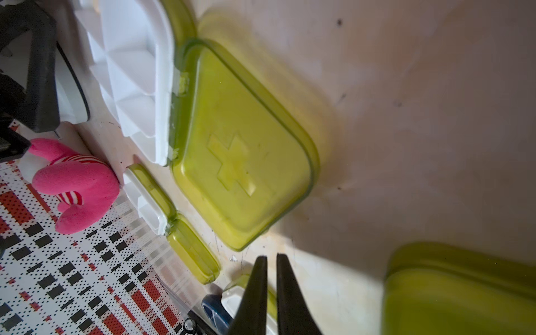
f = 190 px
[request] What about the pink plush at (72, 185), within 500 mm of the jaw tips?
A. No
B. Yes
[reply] B.
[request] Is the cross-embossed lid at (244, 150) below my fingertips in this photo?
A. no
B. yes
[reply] A.
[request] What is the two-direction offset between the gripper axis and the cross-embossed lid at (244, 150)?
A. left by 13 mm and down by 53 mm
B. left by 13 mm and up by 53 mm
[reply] B.
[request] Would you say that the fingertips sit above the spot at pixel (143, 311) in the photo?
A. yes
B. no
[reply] A.
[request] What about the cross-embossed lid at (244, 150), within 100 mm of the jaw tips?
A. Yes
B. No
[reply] A.
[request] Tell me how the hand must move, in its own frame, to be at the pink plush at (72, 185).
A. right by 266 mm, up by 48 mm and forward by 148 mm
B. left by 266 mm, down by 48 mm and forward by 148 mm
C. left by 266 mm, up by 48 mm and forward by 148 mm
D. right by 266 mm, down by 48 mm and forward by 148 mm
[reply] B.
